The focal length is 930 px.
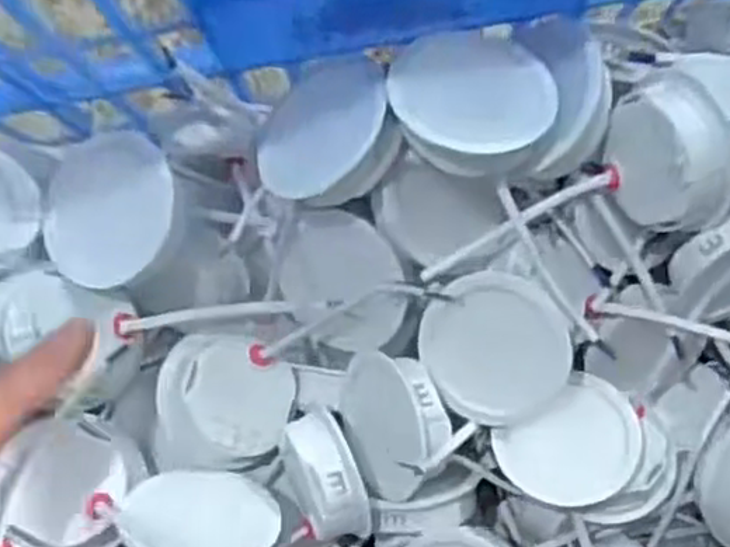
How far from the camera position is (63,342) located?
1.352 feet

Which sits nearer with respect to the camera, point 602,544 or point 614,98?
point 614,98

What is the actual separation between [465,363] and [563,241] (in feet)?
0.262

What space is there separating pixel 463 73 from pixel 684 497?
238 millimetres

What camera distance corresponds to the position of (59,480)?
453mm

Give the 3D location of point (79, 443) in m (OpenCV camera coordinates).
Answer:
(-0.135, 0.083, 0.459)

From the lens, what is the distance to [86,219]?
18.66 inches

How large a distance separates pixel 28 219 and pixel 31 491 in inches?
5.05

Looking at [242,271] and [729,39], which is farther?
[242,271]

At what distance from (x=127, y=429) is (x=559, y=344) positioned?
0.223 metres

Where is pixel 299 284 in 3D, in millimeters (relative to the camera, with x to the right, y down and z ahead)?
(-31, 7, 484)

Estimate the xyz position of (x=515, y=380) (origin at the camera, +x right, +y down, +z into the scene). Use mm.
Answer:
(71, 50, 428)

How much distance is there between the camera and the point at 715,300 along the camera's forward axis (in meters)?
0.442

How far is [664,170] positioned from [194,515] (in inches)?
10.60

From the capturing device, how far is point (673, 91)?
0.401 meters

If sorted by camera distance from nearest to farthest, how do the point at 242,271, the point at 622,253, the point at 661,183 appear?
the point at 661,183 → the point at 622,253 → the point at 242,271

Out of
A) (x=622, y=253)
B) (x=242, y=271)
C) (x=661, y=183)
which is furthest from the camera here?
(x=242, y=271)

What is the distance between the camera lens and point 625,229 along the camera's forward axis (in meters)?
0.449

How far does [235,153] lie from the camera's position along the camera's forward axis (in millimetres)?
498

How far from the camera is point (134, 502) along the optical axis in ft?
1.464

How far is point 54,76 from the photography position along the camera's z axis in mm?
437

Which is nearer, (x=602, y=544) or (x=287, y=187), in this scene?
(x=287, y=187)

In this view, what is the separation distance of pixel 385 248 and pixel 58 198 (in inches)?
6.19
